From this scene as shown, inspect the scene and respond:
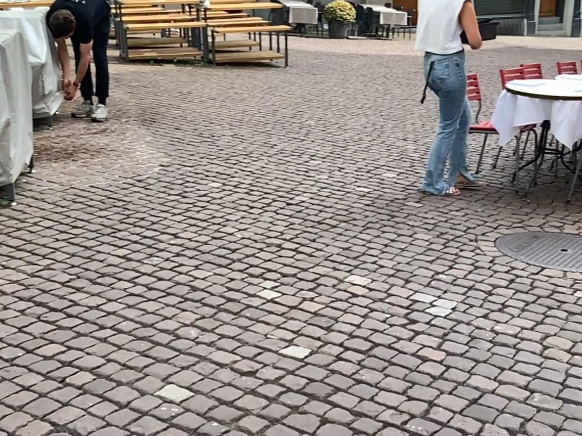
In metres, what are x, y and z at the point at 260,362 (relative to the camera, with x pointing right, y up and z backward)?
(-0.11, -0.54, -3.21)

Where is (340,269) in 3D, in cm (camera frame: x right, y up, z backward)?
(25, -26, -433)

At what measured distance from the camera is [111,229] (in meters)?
4.77

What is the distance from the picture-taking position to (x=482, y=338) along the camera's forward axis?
11.7 ft

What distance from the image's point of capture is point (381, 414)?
2.86 m

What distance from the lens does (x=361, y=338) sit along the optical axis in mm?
3499

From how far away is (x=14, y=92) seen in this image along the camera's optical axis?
4.96 meters

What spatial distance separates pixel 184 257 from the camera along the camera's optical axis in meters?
4.36

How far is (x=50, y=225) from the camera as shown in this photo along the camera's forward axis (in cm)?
479

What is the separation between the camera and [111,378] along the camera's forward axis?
9.88 ft

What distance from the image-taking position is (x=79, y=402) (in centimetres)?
283
